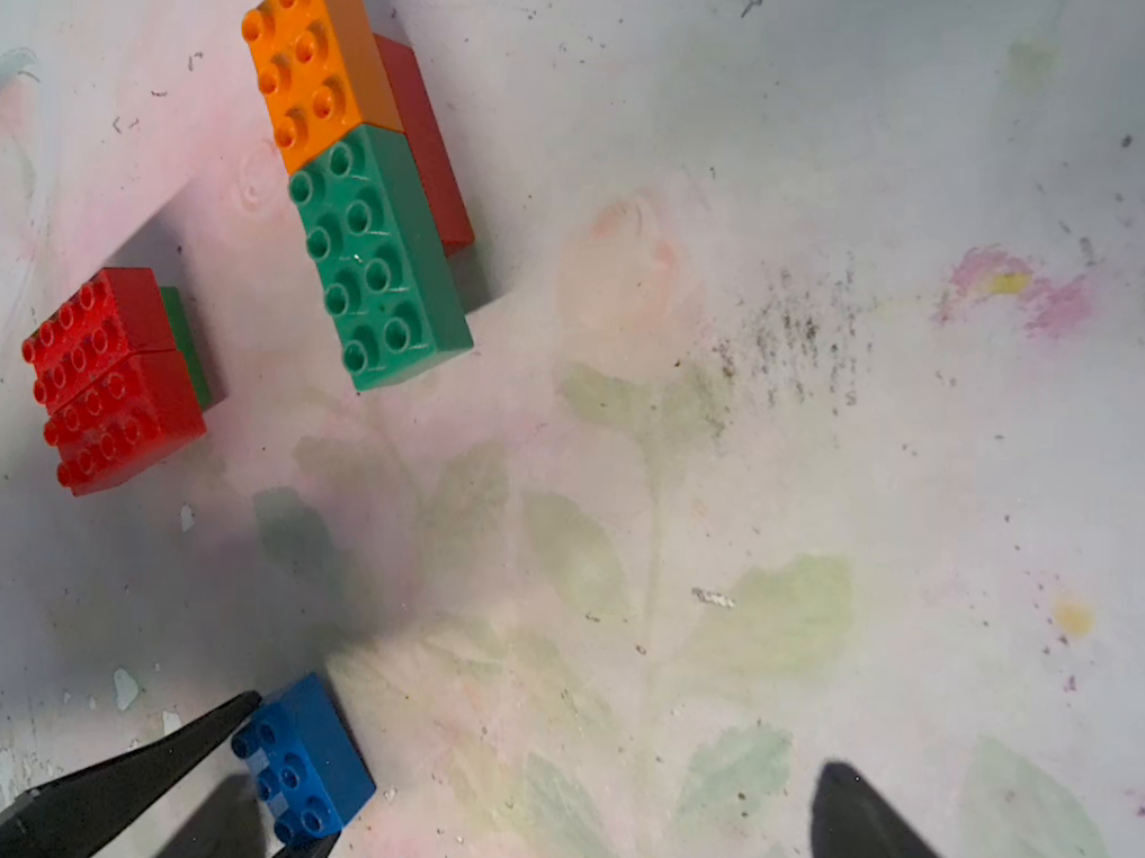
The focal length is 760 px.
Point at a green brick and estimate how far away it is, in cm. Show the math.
Position in the image: (376, 250)
Edges: (339, 142), (415, 374)
Size in pixels = √((415 − 339)² + (374 − 142)²) = 244 px
True size ≈ 6.5 cm
Depth = focal length × true size / size in pixels = 760 × 6.5 / 244 = 20.2 cm
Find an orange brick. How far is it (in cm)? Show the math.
Position in the image: (309, 29)
Edges: (258, 80), (374, 43)
Size in pixels = √((374 − 258)² + (80 − 43)²) = 122 px
True size ≈ 3.7 cm
Depth = focal length × true size / size in pixels = 760 × 3.7 / 122 = 23.0 cm
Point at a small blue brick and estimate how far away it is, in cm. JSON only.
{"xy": [294, 743], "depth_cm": 26.9}
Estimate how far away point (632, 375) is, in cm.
21.9
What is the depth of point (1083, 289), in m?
0.164
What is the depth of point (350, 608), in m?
0.284
